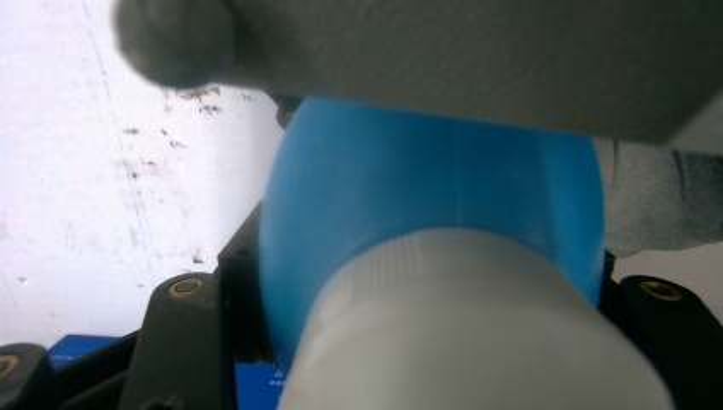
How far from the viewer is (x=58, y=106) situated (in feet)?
0.818

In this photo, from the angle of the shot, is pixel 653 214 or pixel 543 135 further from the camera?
pixel 653 214

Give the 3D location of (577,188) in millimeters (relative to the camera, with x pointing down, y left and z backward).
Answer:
(-4, -47, -80)

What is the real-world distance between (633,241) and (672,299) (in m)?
0.355

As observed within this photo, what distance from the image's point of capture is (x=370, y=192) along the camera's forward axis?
0.261 feet

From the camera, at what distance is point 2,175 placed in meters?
0.270

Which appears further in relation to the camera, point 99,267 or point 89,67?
point 99,267

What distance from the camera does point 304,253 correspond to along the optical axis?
0.084m

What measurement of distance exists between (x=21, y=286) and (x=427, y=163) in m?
0.382

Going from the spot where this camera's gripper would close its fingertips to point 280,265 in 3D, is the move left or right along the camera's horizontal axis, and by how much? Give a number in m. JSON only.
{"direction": "left", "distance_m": 0.029}

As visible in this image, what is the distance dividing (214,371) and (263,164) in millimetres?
203

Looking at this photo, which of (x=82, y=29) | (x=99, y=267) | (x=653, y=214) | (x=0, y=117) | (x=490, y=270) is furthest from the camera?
(x=653, y=214)

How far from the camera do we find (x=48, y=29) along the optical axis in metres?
0.232

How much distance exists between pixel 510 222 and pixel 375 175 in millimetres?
29

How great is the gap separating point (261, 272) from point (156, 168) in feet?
0.690

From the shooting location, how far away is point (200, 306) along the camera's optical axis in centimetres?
8.1

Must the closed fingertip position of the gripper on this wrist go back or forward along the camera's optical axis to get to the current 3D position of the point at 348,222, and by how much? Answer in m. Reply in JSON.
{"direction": "back", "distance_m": 0.033}

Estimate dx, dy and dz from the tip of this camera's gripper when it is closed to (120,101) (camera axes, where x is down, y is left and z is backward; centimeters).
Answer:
(-7.7, 17.1, -13.2)

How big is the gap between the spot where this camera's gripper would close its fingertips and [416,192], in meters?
0.039

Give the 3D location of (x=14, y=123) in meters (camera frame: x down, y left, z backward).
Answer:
(-0.056, 0.241, -0.255)

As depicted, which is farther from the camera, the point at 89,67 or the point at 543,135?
the point at 89,67

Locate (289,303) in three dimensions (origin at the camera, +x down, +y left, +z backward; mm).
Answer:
(23, 17, -87)

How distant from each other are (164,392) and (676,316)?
0.097m

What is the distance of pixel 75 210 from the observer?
27.7 centimetres

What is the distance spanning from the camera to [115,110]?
0.248 meters

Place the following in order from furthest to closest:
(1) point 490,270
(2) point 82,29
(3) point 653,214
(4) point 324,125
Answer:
1. (3) point 653,214
2. (2) point 82,29
3. (4) point 324,125
4. (1) point 490,270

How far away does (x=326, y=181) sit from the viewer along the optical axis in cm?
8.4
